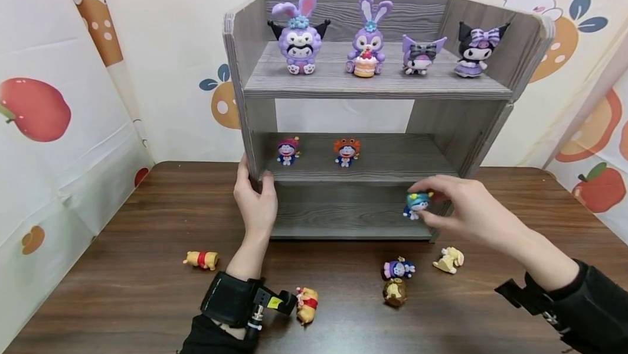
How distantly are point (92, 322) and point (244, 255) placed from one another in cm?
26.3

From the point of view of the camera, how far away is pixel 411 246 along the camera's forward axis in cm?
51.7

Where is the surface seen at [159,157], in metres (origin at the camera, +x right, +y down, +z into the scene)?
(-0.394, -0.055, 0.688)

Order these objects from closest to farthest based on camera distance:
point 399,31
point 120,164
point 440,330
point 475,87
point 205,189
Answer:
point 475,87 → point 440,330 → point 399,31 → point 120,164 → point 205,189

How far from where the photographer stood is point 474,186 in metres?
0.308

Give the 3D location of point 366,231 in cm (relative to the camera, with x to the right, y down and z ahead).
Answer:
(9.9, 11.4, 52.3)

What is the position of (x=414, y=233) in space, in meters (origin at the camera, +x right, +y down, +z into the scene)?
(0.188, 0.116, 0.520)

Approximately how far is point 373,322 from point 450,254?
18.6 cm

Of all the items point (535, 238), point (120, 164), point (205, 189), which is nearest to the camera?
point (535, 238)

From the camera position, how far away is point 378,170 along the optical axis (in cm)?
42.2

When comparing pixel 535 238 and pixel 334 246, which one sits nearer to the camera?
pixel 535 238

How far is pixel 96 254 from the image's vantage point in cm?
48.7

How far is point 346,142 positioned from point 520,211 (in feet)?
1.429

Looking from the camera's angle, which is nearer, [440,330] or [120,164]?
[440,330]

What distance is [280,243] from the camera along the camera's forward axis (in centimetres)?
51.1

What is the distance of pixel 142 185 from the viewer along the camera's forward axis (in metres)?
0.626

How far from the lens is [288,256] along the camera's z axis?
489 millimetres

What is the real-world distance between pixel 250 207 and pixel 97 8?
50.8cm

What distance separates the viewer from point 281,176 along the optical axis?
402 millimetres

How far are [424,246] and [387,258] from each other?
0.251ft

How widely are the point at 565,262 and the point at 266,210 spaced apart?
319mm

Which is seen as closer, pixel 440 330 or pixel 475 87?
pixel 475 87

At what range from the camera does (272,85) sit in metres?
0.311
